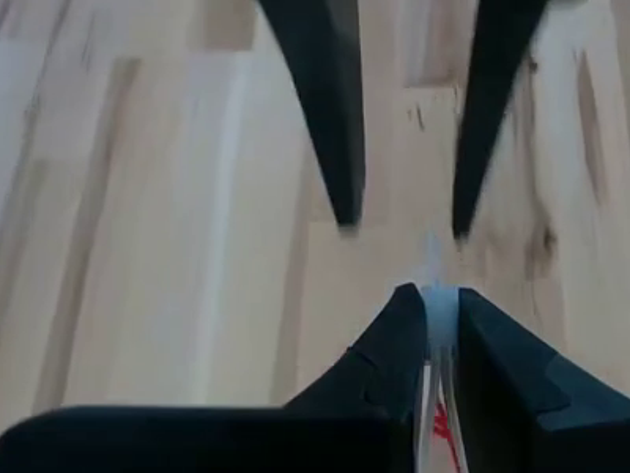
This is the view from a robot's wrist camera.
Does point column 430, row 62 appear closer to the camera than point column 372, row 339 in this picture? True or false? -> false
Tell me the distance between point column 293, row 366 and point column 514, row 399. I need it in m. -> 0.204 meters
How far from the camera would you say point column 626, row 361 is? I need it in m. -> 0.225 meters
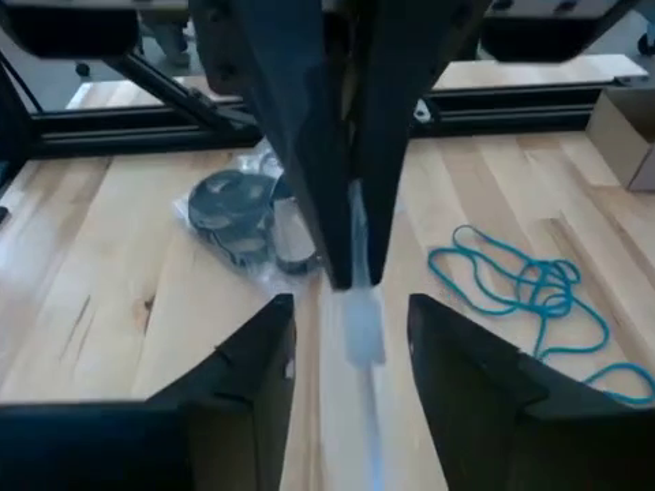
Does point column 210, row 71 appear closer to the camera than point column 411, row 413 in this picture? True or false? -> true
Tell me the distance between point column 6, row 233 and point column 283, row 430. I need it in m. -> 0.422 meters
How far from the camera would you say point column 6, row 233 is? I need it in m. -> 0.394 meters
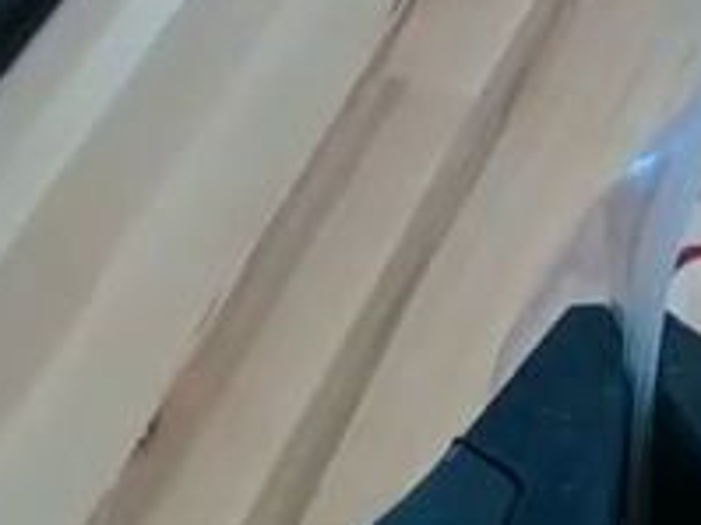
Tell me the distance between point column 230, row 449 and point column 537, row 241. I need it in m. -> 0.105 meters
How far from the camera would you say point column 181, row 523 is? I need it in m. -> 0.328 meters
